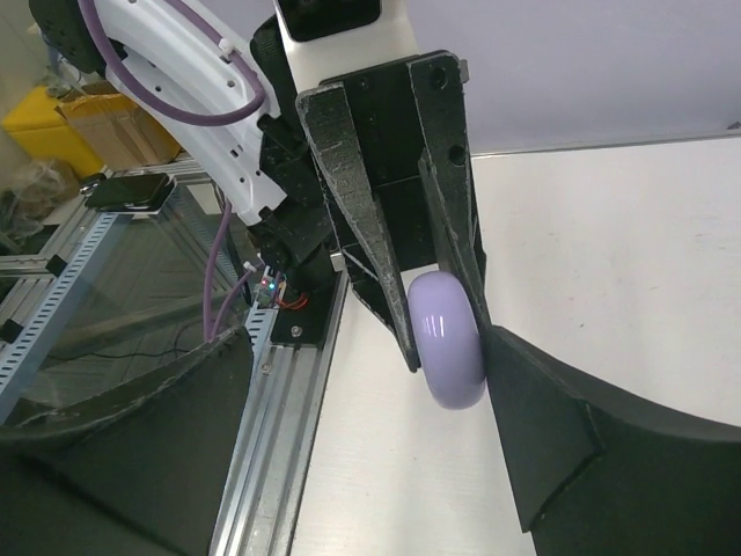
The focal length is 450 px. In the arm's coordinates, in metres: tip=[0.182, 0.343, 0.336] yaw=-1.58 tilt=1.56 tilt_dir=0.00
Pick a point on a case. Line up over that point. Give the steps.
Case: at (447, 338)
Where the gripper would land: (448, 523)
Error right in the image ≈ 0.026 m
Error up in the image ≈ -0.006 m (measured parallel to the ground, though from here the point appears above the landing spot)
Image right, in the arm's axes = (cos(yaw), sin(yaw)) = (cos(-1.58), sin(-1.58)) = (-0.009, -1.000)
Image up, in the arm's axes = (-sin(yaw), cos(yaw)) = (1.000, -0.009)
Move = error right · image right + error up · image up = 0.026 · (-0.009, -1.000) + (-0.006) · (1.000, -0.009) = (-0.006, -0.026) m
Goal = tip + move = (0.182, 0.343) + (-0.006, -0.026) = (0.176, 0.317) m
Distance to move = √((-0.006)² + (-0.026)²) = 0.027 m
Lined up to begin with (within 0.02 m)? 0.027 ≥ 0.02, so no
